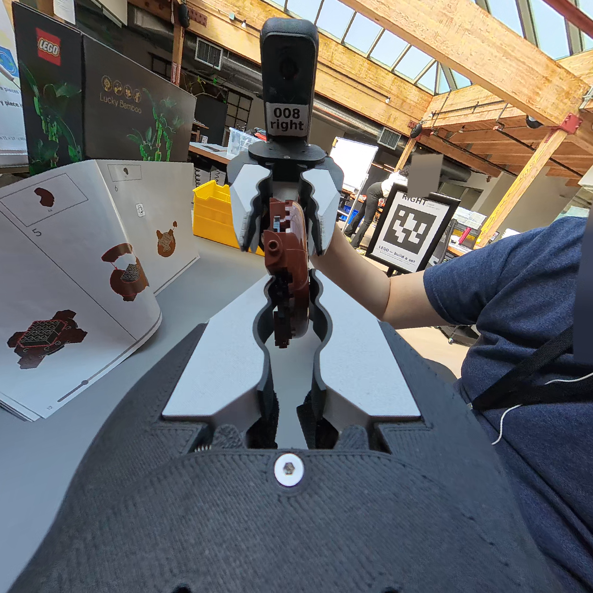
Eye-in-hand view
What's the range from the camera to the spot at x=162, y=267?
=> 38.3 centimeters, roughly.
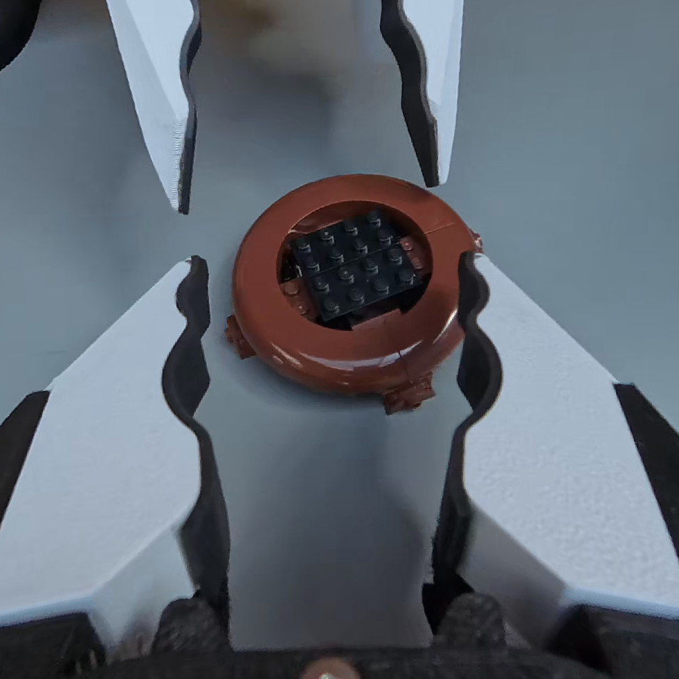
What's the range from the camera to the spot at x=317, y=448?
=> 16.6 centimeters, roughly.
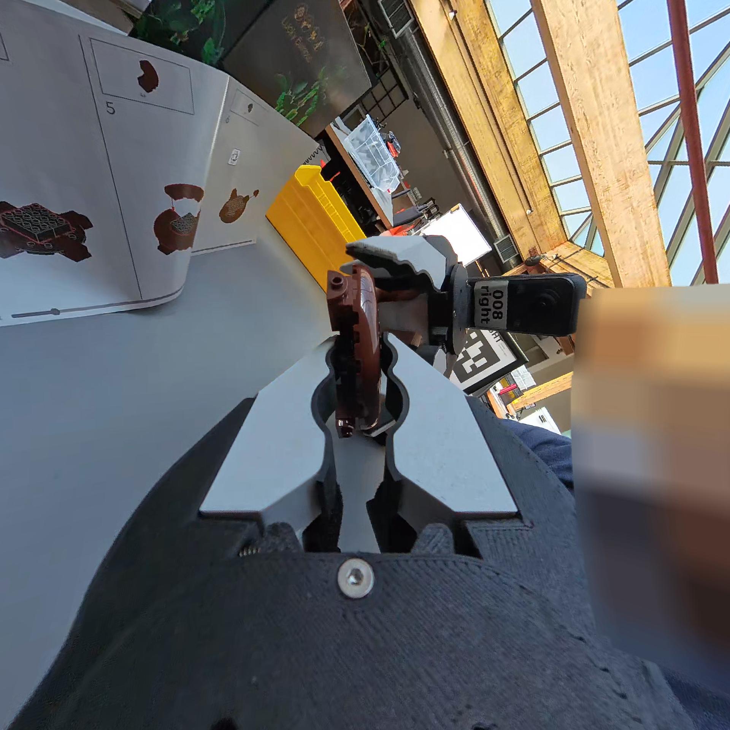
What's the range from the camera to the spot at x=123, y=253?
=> 24.0 centimeters, roughly.
